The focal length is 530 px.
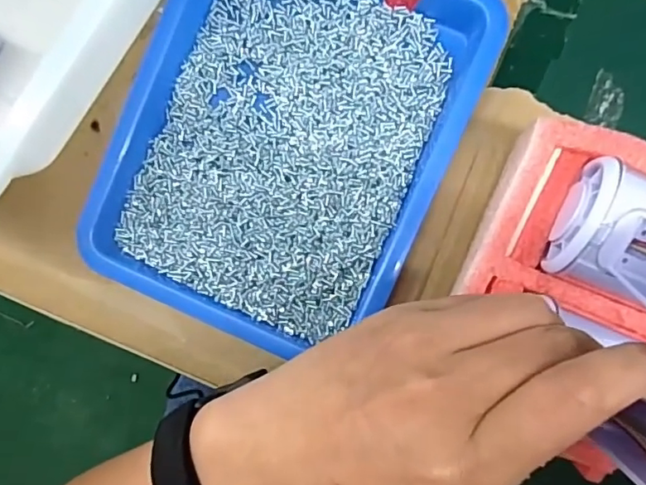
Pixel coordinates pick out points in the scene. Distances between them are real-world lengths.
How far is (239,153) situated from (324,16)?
9.1 cm

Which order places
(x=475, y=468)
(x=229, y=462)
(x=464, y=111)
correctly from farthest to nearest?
(x=464, y=111) > (x=229, y=462) > (x=475, y=468)

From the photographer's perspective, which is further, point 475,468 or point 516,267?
point 516,267

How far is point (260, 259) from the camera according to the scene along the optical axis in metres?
0.297

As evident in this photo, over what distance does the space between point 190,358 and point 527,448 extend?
0.216 meters

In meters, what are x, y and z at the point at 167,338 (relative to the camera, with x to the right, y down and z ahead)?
(-0.094, 0.058, 0.311)

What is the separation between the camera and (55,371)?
1123 millimetres

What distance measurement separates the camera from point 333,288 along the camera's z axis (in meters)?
0.295

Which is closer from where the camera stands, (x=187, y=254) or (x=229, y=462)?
(x=229, y=462)

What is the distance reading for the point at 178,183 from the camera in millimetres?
310

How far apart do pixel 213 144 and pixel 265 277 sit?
0.274 ft

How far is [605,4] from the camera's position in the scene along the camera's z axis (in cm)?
31.4

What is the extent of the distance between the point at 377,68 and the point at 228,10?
9.3 centimetres

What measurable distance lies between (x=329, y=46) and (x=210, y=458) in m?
0.228

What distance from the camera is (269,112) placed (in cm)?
31.2

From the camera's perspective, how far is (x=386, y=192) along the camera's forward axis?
0.961 ft

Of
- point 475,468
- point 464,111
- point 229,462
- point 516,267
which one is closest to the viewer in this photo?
point 475,468

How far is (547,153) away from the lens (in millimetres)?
257

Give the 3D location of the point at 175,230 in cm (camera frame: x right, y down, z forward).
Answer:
(-8.6, -0.7, 30.6)

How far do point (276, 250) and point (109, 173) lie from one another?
0.104 metres

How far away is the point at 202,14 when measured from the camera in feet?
1.024

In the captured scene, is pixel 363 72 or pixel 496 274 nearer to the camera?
pixel 496 274

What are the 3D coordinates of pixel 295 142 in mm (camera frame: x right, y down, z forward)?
(-16, -57, 307)
